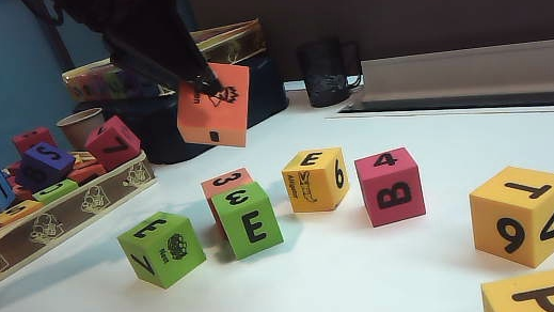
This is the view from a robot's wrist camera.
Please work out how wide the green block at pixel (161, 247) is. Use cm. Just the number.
6.8
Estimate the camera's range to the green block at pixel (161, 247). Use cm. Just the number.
44.4
